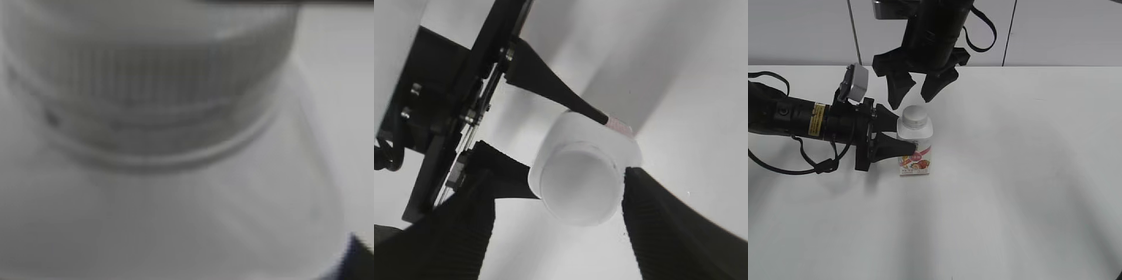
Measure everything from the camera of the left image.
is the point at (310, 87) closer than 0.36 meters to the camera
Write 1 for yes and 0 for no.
1

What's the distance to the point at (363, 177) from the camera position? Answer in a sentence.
The point at (363, 177) lies at roughly 0.26 meters from the camera.

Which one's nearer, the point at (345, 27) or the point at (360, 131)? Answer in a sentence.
The point at (345, 27) and the point at (360, 131) differ in depth, and the closer of them is the point at (360, 131).

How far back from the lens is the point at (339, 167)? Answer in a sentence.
The range from the camera to the point at (339, 167) is 0.26 meters.

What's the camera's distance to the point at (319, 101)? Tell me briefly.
The camera depth at the point at (319, 101) is 0.28 meters.

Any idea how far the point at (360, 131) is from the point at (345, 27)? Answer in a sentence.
The actual distance between the point at (360, 131) and the point at (345, 27) is close to 0.06 meters.

